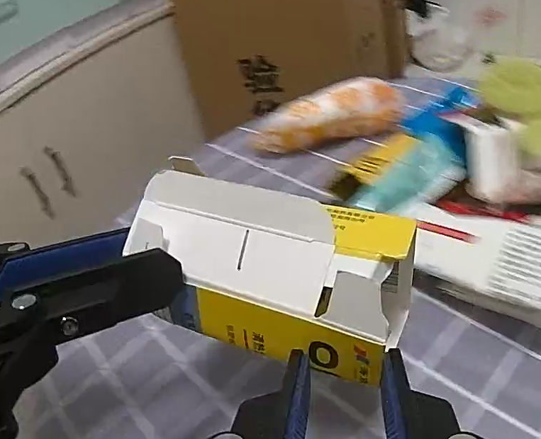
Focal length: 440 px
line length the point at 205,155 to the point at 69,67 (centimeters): 61.3
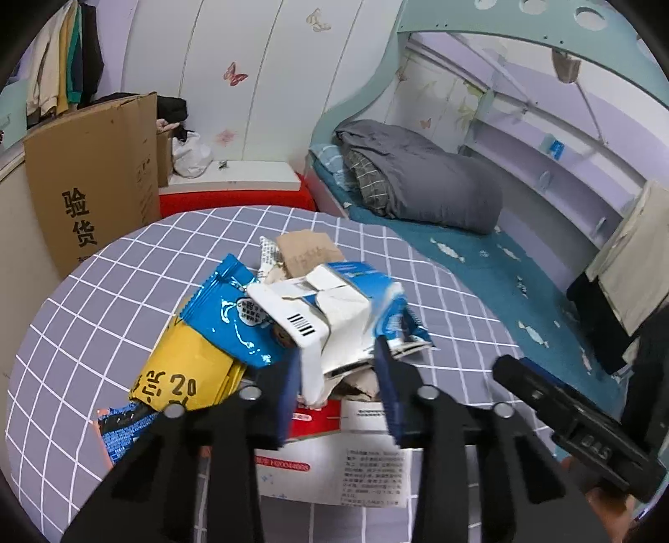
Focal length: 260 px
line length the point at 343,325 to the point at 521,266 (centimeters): 142.3
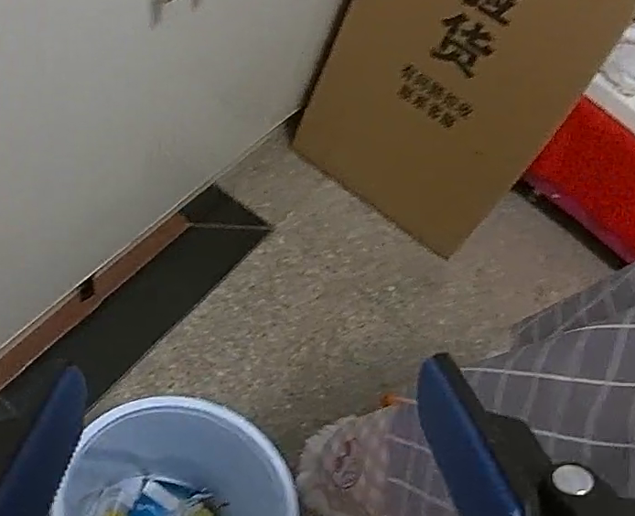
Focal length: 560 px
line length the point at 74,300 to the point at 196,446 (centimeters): 34.2
